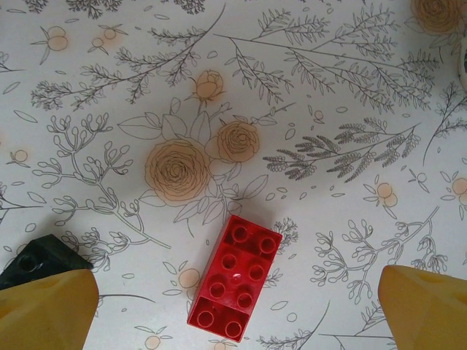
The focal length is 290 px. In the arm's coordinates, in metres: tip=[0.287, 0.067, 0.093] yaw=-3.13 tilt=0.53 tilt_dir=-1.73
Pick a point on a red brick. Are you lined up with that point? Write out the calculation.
Red brick: at (235, 278)
Where the gripper would land: (226, 250)
Offset right in the picture ≈ 0.005 m
Offset up in the picture ≈ -0.015 m
Picture right, in the arm's axes = (cos(yaw), sin(yaw)) = (cos(-3.13), sin(-3.13)) = (-1.000, -0.012)
Picture up, in the arm's axes = (-sin(yaw), cos(yaw)) = (0.012, -1.000)
Move = offset right * picture right + offset up * picture up = 0.005 * (-1.000, -0.012) + (-0.015) * (0.012, -1.000) = (-0.005, 0.015) m
Target = tip + move = (0.287, 0.067) + (-0.005, 0.015) = (0.282, 0.082) m
Length of the move = sqrt((-0.005)^2 + 0.015^2) = 0.016 m
Lined up (within 0.02 m)? 0.016 < 0.02, so yes
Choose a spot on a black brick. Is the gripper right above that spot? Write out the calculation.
Black brick: at (36, 259)
Where the gripper would land: (226, 250)
Offset right in the picture ≈ -0.095 m
Offset up in the picture ≈ -0.001 m
Picture right, in the arm's axes = (cos(yaw), sin(yaw)) = (cos(-3.13), sin(-3.13)) = (-1.000, -0.012)
Picture up, in the arm's axes = (-sin(yaw), cos(yaw)) = (0.012, -1.000)
Move = offset right * picture right + offset up * picture up = -0.095 * (-1.000, -0.012) + (-0.001) * (0.012, -1.000) = (0.095, 0.002) m
Target = tip + move = (0.287, 0.067) + (0.095, 0.002) = (0.382, 0.069) m
Length of the move = sqrt(0.095^2 + 0.002^2) = 0.095 m
Lined up (within 0.02 m)? 0.095 >= 0.02, so no
